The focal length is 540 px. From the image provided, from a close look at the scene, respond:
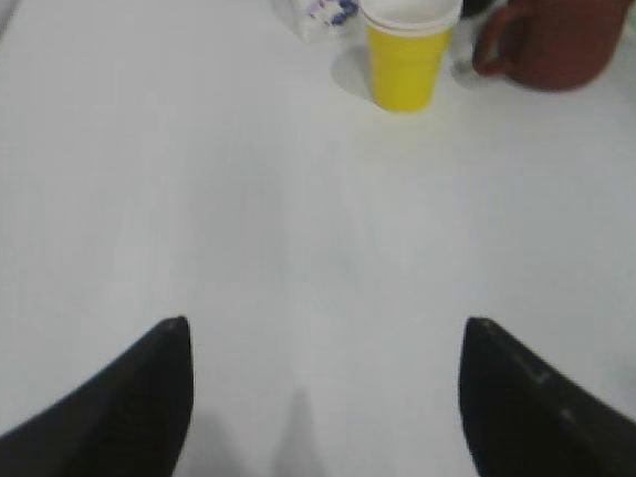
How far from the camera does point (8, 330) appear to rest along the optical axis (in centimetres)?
32.2

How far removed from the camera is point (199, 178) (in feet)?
1.279

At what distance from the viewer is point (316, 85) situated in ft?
1.477

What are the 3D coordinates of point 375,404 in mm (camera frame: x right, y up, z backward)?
(29, -85, -286)

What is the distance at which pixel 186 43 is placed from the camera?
49.7cm

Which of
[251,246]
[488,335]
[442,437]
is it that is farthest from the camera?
[251,246]

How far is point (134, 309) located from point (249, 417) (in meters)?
0.098

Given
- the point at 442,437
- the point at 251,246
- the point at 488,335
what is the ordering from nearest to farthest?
1. the point at 488,335
2. the point at 442,437
3. the point at 251,246

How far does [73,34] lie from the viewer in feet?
1.681

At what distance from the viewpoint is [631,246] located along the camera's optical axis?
33.9 cm

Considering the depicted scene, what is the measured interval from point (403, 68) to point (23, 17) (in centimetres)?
39.7

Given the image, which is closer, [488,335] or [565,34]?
[488,335]

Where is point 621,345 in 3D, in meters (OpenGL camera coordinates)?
(0.162, -0.057, -0.300)

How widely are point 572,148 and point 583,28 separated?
3.40 inches

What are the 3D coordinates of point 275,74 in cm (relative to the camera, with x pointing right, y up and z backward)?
(-3.6, 14.1, -46.2)

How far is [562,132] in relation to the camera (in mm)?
404

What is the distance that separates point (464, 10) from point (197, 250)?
337mm

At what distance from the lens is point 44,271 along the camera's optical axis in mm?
346

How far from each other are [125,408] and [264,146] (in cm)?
33.6

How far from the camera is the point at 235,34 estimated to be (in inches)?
19.79

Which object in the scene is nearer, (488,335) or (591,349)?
(488,335)

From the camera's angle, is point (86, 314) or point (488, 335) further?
point (86, 314)
